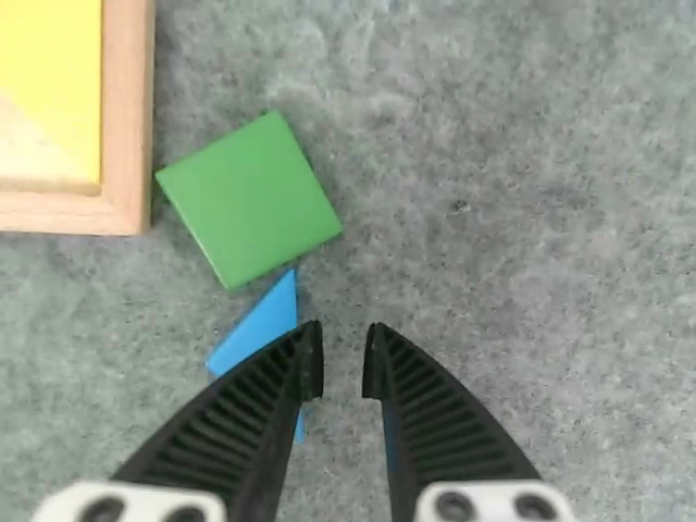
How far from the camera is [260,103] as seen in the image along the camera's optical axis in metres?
0.133

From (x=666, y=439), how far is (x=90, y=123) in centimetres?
19.3

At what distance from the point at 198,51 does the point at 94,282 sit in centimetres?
6.8

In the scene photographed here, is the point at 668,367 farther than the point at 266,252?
Yes

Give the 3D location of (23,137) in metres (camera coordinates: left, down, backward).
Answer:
(0.081, -0.030, -0.119)

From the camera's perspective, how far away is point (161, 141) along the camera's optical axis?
0.131 m

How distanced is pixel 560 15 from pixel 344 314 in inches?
4.18

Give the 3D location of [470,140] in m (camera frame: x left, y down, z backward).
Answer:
(-0.033, -0.035, -0.142)

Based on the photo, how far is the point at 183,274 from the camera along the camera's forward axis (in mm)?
135

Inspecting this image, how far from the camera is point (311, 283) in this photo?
140 mm

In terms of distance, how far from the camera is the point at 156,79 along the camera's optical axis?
0.426 feet

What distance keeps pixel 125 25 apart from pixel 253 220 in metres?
0.055

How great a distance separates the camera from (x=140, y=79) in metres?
0.120

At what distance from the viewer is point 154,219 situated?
133 millimetres

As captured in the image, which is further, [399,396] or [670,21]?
[670,21]

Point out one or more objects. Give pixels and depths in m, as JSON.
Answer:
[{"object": "blue triangle", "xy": [262, 327], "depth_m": 0.130}, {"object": "green square", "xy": [248, 198], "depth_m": 0.127}]

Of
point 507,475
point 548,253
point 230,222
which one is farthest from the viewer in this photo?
point 548,253

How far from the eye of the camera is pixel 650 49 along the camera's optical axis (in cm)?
14.5
